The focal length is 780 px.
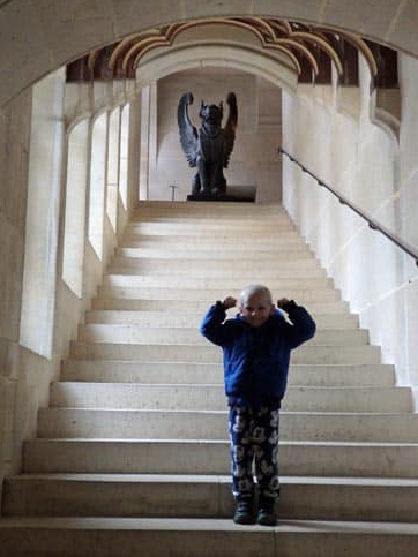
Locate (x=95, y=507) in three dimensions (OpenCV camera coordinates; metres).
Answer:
(-0.44, 0.88, 2.97)

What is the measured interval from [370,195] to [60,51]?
2667 mm

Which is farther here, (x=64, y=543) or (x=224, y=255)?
(x=224, y=255)

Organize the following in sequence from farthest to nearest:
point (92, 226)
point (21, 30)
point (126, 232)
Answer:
1. point (126, 232)
2. point (92, 226)
3. point (21, 30)

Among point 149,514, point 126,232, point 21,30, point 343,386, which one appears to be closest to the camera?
point 21,30

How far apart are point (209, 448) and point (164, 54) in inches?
165

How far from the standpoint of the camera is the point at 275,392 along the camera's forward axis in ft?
9.53

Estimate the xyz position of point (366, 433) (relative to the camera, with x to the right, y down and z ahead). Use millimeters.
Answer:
(736, 722, 3626)

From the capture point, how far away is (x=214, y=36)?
261 inches

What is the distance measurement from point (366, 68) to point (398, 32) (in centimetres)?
214

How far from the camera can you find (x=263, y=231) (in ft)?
24.1

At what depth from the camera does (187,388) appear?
3851 millimetres

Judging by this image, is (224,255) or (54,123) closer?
(54,123)

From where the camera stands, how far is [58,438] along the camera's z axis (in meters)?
3.57

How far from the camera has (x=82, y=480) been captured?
3.01 m

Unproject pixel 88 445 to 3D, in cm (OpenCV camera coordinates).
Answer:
(-51, 71, 330)

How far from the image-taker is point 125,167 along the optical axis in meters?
7.76

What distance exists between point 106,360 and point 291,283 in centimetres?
194

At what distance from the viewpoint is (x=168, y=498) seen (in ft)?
9.78

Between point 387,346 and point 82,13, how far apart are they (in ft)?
8.46

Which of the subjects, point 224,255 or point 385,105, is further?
point 224,255

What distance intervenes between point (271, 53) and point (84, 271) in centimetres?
279

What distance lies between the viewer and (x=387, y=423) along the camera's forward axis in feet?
11.9
